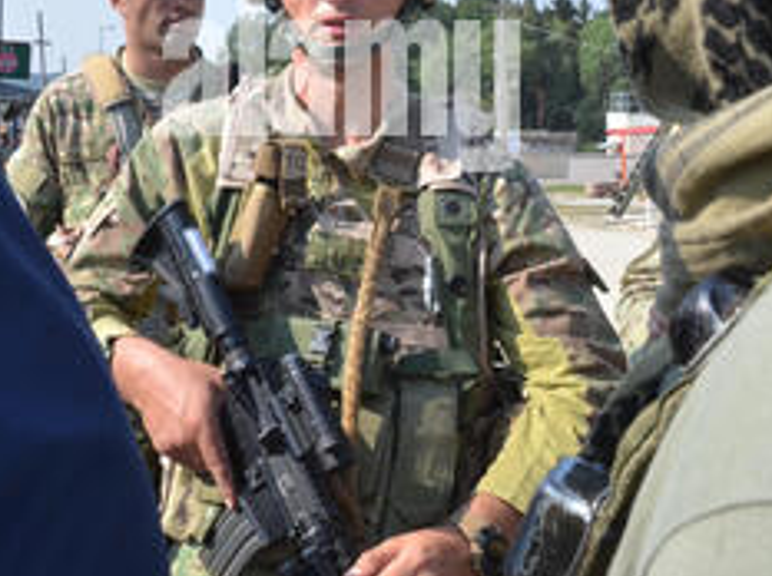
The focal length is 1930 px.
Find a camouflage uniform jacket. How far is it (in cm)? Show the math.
Location: (329, 276)
Endpoints: (130, 163), (614, 382)
Apparent size = √((614 - 130)² + (382 - 163)²) = 531 px
Real size ≈ 70.2 cm
Distance from the camera = focal length · real size / apparent size = 1930 · 70.2 / 531 = 255.2 cm
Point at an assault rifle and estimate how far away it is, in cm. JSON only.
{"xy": [260, 428], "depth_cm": 241.8}
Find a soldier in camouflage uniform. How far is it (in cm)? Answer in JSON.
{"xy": [442, 263], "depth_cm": 253.1}
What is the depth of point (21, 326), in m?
1.376
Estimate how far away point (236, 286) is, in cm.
254.6
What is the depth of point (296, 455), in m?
2.391
